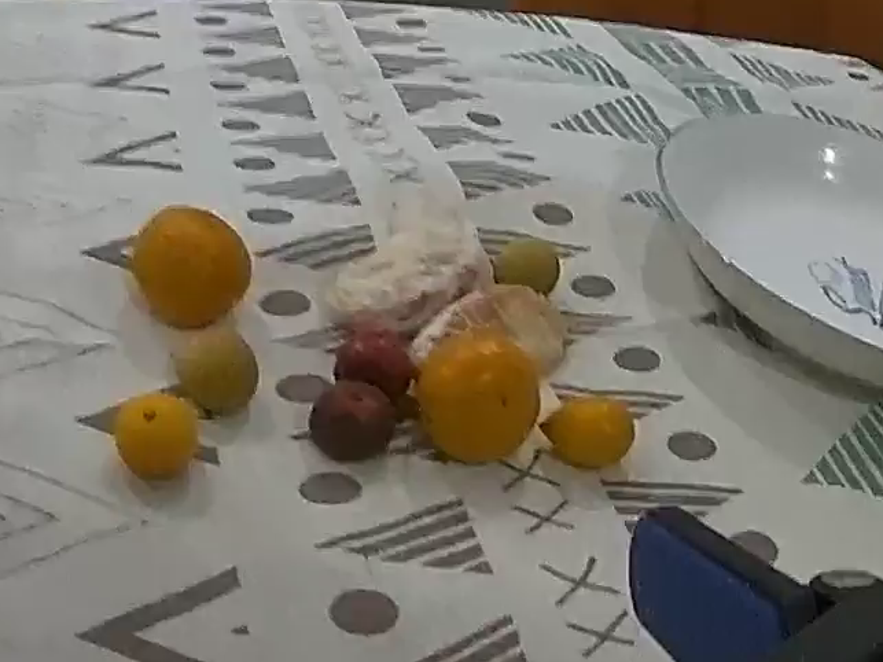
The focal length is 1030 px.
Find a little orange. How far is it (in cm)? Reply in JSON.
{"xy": [158, 436], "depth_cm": 29.0}
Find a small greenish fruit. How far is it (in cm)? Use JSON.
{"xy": [216, 367], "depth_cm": 31.7}
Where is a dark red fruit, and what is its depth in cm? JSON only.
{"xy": [353, 418], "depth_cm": 30.5}
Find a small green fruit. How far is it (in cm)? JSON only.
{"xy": [529, 267], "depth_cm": 37.8}
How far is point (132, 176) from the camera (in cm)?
43.5
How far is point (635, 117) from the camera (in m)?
0.533
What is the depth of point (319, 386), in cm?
33.7
